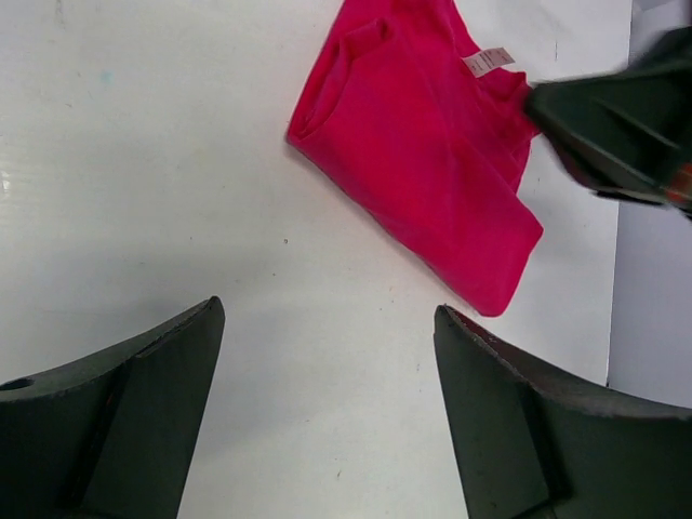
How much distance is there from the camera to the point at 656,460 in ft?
0.16

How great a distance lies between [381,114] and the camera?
0.899 feet

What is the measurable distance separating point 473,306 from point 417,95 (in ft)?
0.66

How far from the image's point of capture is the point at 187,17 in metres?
0.23

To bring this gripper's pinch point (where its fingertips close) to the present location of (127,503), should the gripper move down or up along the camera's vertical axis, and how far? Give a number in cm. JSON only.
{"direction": "down", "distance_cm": 3.3}

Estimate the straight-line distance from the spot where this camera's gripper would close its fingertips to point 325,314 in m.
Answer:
0.15

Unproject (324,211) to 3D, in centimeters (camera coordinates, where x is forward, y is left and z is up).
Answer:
(29.2, 1.3, 3.5)

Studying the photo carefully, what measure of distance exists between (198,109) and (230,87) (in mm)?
25

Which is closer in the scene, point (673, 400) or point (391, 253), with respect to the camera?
point (391, 253)

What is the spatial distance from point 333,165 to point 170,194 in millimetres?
97

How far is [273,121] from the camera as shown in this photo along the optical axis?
0.861ft

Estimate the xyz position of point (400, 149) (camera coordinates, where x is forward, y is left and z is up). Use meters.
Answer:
(0.284, -0.038, 0.075)

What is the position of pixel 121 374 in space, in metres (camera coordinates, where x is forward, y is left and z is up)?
(0.084, 0.045, -0.022)

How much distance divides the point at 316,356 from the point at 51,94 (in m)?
0.21

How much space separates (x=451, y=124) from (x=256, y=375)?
24.6cm

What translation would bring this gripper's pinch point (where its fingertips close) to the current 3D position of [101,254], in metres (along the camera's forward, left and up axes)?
(0.058, 0.114, 0.021)

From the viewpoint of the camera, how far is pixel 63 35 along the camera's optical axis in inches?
7.58

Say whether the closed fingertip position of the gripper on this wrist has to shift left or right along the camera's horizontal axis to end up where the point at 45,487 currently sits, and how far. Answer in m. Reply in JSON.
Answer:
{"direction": "left", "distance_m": 0.041}

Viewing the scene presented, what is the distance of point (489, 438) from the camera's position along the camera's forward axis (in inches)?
3.66

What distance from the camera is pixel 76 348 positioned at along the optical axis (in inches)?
7.98

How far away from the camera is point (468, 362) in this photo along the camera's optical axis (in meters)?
0.11

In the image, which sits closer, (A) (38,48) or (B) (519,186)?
(A) (38,48)

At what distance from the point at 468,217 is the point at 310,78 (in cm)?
16.9

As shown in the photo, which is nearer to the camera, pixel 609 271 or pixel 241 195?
pixel 241 195

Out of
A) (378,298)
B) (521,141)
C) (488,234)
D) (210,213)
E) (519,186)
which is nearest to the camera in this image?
(210,213)

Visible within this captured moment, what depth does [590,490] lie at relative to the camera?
0.192 ft

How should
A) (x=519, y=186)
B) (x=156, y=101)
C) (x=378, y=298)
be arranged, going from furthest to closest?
1. (x=519, y=186)
2. (x=378, y=298)
3. (x=156, y=101)
